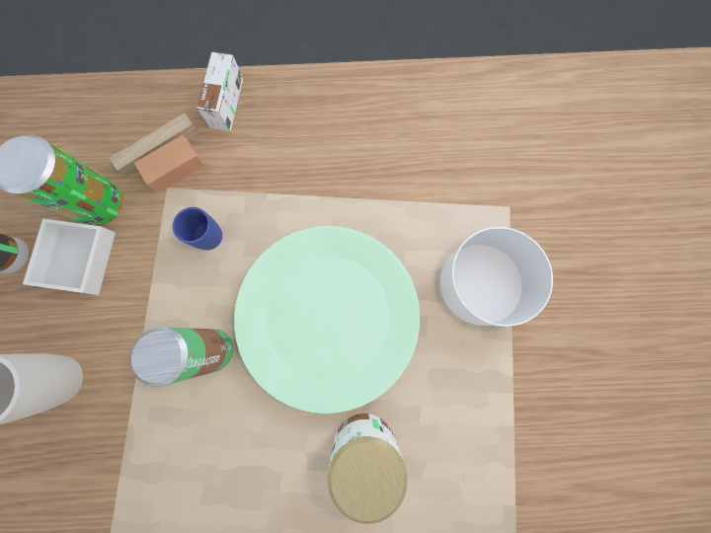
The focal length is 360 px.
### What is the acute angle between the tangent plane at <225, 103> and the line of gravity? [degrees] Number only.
1

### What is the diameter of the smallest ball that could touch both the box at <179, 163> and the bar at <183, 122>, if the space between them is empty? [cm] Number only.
0.9

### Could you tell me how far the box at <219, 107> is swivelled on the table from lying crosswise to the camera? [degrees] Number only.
81

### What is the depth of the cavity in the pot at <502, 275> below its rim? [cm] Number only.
6.8

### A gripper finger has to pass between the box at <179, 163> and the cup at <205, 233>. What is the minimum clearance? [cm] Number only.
7.0

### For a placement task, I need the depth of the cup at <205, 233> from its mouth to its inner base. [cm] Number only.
4.8

